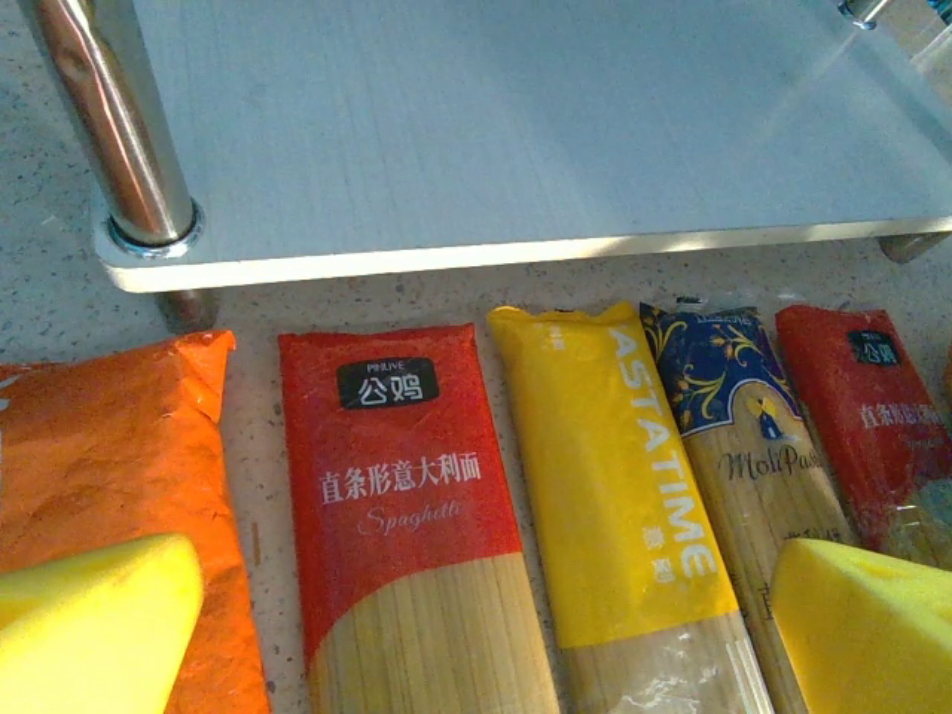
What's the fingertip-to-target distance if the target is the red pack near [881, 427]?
0.286 meters
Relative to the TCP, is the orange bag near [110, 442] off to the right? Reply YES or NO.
NO
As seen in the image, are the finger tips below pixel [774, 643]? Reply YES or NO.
NO
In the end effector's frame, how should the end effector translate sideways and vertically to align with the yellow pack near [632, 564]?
right 0.059 meters / down 0.104 meters
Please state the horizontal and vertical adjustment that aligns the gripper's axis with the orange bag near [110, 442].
left 0.120 meters / down 0.036 meters
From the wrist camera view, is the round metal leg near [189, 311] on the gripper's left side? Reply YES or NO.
YES
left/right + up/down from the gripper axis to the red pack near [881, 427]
right 0.202 meters / down 0.092 meters
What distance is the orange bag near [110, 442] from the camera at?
0.185 meters
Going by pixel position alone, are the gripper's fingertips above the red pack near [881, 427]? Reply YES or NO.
NO
